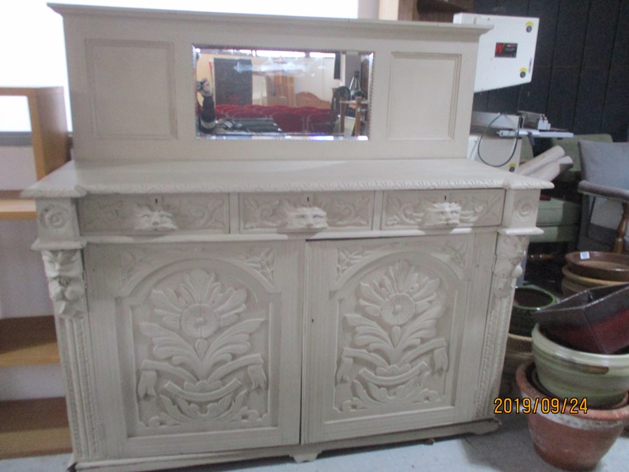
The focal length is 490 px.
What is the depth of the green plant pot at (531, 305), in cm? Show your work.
Edge pixels: (536, 285), (528, 337)
Real span ≈ 21.3 cm
Apparent span = √((536 - 528)² + (337 - 285)²) = 53 px
Depth = focal length · real span / apparent span = 490 · 21.3 / 53 = 196.9 cm
